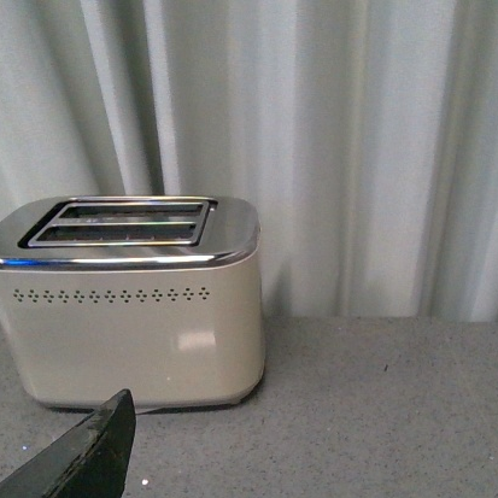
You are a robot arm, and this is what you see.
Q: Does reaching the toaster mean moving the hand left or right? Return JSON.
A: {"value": "left"}
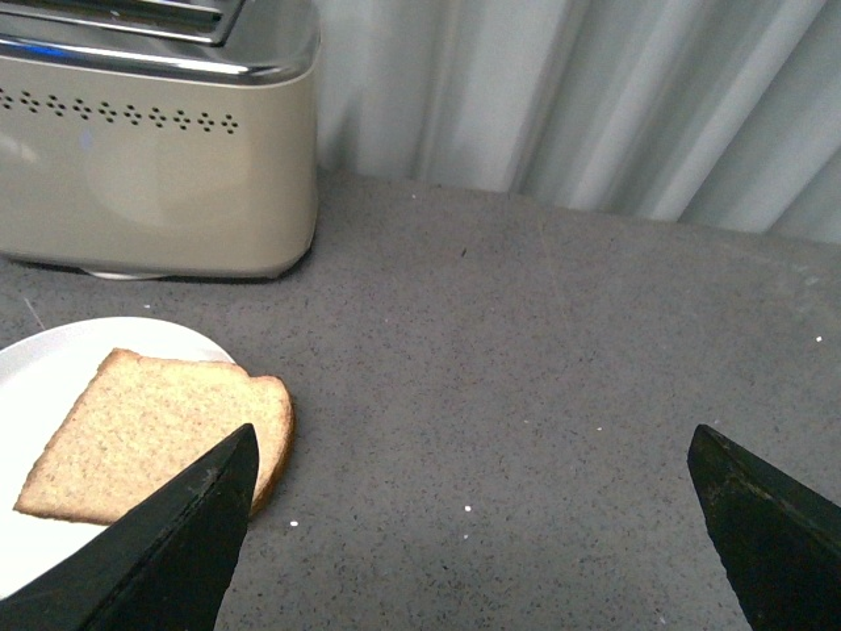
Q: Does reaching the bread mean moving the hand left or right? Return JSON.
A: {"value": "left"}
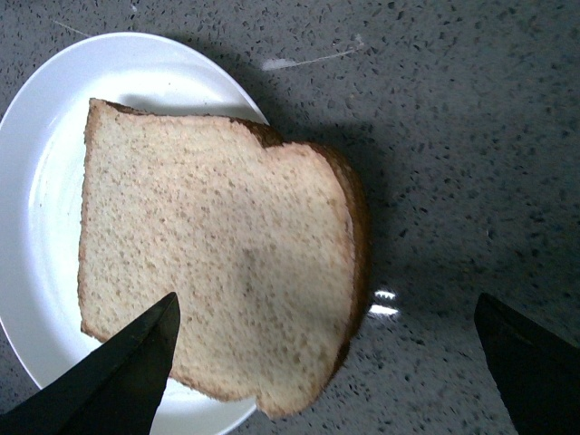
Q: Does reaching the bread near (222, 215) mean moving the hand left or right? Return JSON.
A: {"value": "left"}
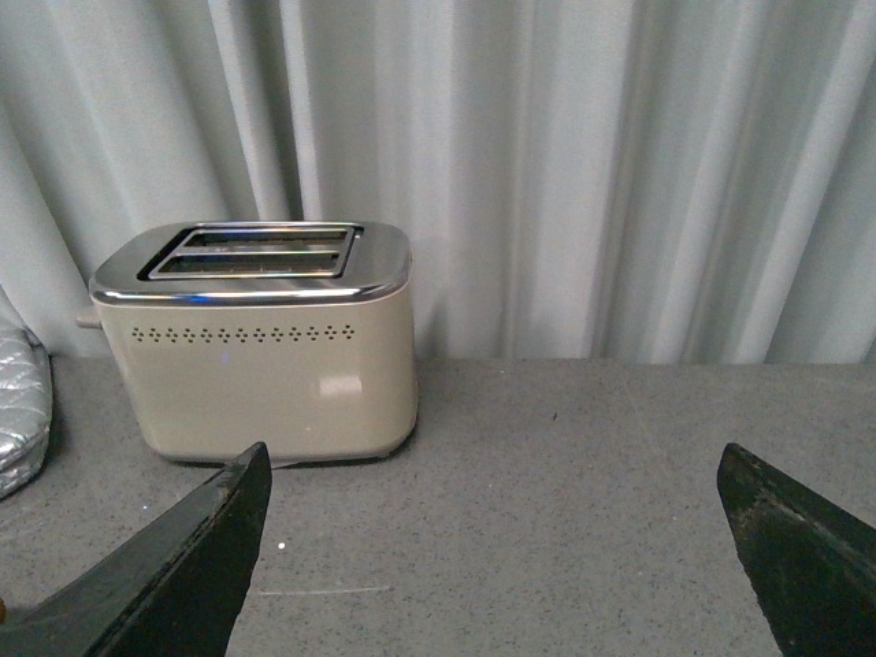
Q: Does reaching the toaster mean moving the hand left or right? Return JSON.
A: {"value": "left"}
